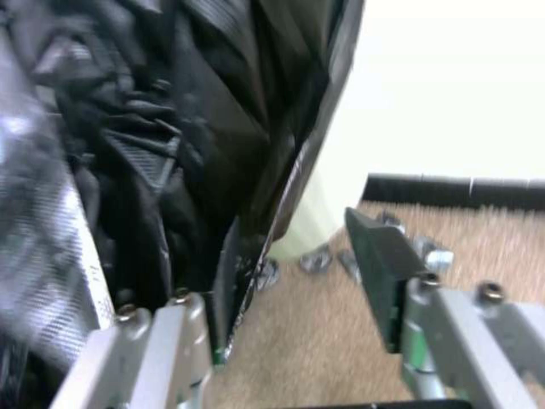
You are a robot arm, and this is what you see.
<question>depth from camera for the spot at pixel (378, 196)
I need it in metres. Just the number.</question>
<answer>0.574</answer>
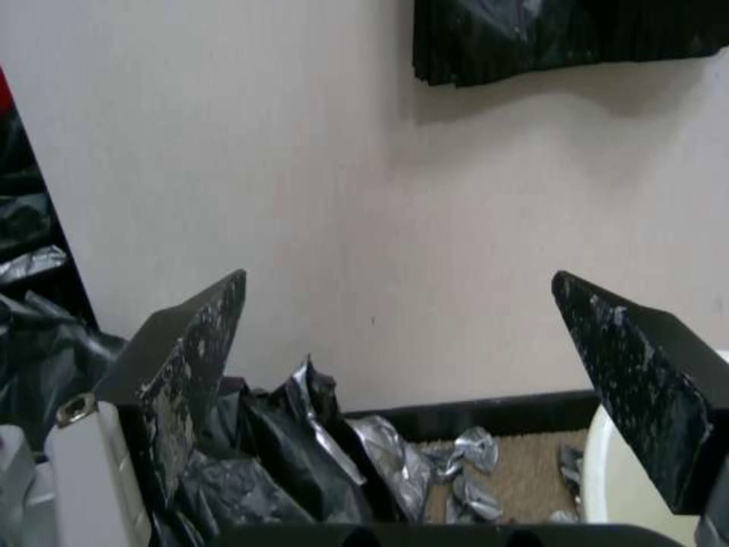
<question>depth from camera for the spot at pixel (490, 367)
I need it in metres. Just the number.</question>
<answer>0.518</answer>
